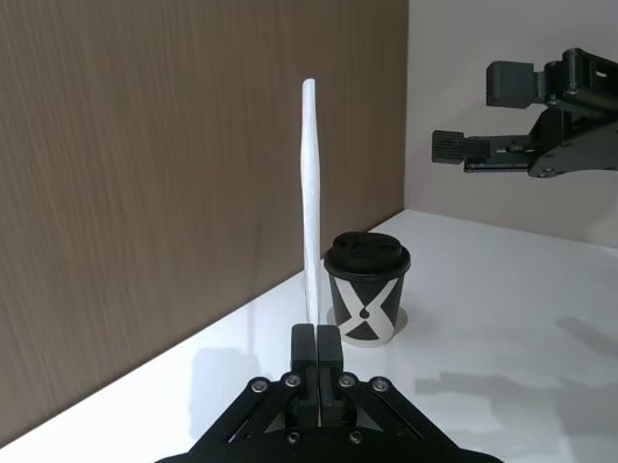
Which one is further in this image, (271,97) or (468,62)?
(468,62)

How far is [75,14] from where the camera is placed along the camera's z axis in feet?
1.194

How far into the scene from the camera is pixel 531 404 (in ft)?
1.348

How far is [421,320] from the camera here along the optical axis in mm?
542

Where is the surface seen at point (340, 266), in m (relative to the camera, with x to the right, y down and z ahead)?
(0.031, 0.036, 0.459)

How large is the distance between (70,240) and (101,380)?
151 millimetres

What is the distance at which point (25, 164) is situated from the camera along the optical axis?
1.168ft

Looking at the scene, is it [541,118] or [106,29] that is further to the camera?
[106,29]

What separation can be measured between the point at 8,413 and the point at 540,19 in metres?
0.797

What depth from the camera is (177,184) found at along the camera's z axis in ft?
1.560

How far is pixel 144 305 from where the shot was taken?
1.552 ft

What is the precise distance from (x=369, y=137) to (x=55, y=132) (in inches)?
19.58

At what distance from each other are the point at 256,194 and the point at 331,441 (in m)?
0.466

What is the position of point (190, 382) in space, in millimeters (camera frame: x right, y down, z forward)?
(-119, 151, 452)

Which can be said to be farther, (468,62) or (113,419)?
(468,62)

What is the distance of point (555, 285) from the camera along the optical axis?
608 mm

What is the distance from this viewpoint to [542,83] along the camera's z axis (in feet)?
0.650
